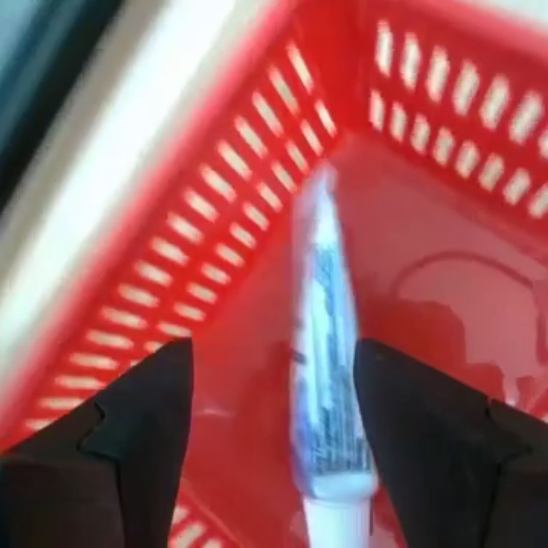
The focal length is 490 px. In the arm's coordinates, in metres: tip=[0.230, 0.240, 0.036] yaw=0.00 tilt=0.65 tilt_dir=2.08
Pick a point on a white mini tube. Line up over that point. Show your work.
White mini tube: pixel (335, 472)
Going straight down, the gripper lands at: (294, 366)
Error right in the image ≈ 0.009 m
Error up in the image ≈ -0.025 m
Image right, in the arm's axes = (cos(yaw), sin(yaw)) = (cos(0.00), sin(0.00)) = (1.000, 0.000)
Image up, in the arm's axes = (-sin(yaw), cos(yaw)) = (0.000, 1.000)
Move = error right × image right + error up × image up = 0.009 × (1.000, 0.000) + (-0.025) × (0.000, 1.000) = (0.009, -0.025) m
Target = tip + move = (0.230, 0.240) + (0.009, -0.025) = (0.239, 0.215) m
Length of the move = √(0.009² + (-0.025)²) = 0.027 m
Lined up before the move (within 0.02 m)? 0.027 ≥ 0.02, so no
